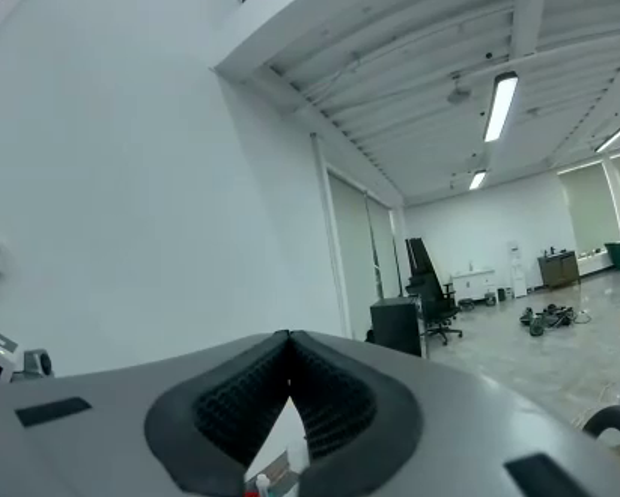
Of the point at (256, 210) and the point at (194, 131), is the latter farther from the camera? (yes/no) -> no
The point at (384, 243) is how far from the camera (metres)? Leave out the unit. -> 4.27
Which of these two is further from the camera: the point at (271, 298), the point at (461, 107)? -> point at (461, 107)
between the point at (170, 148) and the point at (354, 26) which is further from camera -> point at (354, 26)
